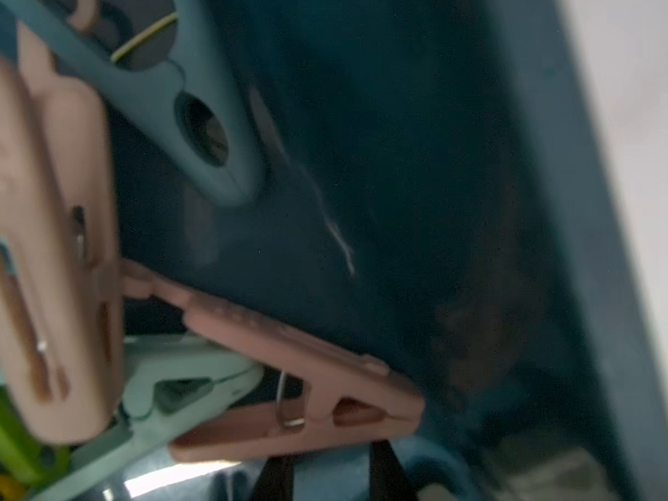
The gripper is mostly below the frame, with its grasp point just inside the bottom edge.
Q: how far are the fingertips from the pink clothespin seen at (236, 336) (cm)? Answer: 4.5cm
